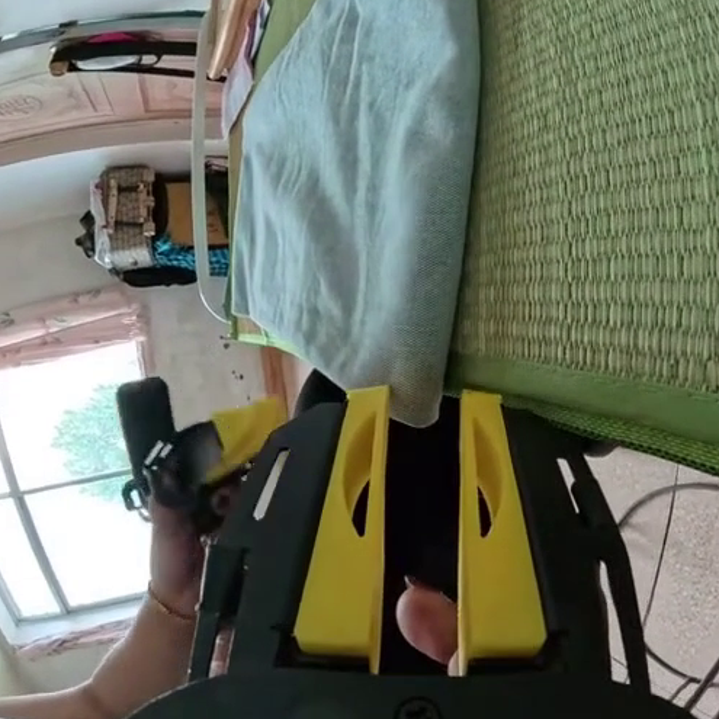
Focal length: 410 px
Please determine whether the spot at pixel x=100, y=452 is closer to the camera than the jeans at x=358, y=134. no
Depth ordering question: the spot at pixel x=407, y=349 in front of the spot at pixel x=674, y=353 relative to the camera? no
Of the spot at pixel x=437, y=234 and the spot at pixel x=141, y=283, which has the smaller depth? spot at pixel x=437, y=234
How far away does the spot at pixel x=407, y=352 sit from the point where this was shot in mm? 266
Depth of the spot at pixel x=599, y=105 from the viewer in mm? 150
